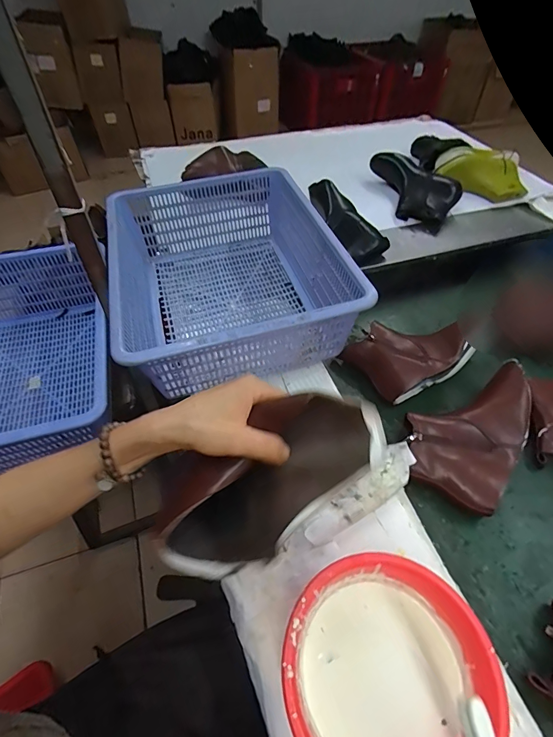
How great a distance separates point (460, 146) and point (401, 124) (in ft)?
1.323

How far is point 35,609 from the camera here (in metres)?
1.090

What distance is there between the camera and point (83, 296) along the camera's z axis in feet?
2.857

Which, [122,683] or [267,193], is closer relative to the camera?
[122,683]

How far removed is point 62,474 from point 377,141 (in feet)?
4.893

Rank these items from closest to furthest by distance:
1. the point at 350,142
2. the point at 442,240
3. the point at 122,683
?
the point at 122,683, the point at 442,240, the point at 350,142

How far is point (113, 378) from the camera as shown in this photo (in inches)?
30.32

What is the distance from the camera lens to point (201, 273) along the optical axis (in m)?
0.832

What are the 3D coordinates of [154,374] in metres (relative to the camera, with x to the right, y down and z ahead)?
(-0.173, 0.009, 0.531)

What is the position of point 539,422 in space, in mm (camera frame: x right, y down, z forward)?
(419, 86, 595)

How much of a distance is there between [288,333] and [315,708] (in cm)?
41.8

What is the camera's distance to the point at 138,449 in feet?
1.097

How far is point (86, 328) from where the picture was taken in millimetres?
836

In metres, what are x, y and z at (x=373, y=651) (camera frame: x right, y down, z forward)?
(0.100, 0.292, 0.385)

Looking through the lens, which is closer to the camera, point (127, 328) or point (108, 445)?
point (108, 445)

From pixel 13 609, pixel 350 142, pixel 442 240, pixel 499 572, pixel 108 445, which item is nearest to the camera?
pixel 108 445

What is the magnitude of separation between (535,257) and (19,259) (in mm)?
1109

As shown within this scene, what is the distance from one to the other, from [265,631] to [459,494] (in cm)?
30.8

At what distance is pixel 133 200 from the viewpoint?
2.456 feet

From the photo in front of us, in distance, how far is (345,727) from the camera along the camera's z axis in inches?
13.77

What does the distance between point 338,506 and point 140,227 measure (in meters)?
0.671

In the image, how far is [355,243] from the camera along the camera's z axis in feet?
2.726

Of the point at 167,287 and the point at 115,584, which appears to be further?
the point at 115,584
